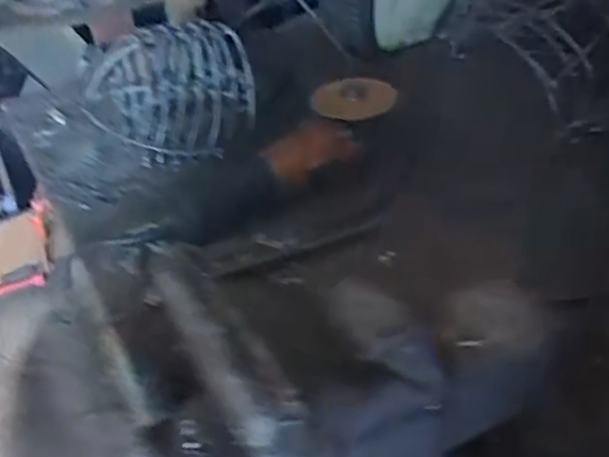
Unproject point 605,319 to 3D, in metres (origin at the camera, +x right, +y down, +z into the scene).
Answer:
(0.231, 0.070, 0.537)

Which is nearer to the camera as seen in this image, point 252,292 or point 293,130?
point 252,292

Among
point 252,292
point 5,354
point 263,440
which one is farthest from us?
point 5,354

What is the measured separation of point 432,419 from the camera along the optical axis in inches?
14.77

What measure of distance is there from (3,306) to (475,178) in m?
1.497

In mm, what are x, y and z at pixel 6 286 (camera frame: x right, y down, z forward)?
(-799, 154, 1822)

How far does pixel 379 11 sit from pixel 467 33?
0.138 m

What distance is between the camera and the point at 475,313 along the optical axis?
43.4 centimetres

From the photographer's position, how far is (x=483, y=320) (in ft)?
1.408

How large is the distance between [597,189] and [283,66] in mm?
453

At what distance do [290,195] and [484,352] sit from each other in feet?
1.308

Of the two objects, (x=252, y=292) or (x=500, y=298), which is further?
(x=500, y=298)

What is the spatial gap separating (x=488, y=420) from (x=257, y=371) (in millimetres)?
198

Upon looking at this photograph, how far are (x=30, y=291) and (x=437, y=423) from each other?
1.706 m

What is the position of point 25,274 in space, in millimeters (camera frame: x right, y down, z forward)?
(-742, 121, 1806)

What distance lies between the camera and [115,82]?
33.00 inches

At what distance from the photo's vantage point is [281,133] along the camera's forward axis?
782 millimetres

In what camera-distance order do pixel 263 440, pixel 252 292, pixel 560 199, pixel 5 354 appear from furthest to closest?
pixel 5 354, pixel 560 199, pixel 252 292, pixel 263 440

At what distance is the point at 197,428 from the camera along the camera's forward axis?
1.214 feet

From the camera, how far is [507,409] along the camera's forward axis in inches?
17.31

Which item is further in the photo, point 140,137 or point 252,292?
point 140,137

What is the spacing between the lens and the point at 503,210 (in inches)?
30.47

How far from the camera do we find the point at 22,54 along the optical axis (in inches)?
77.82
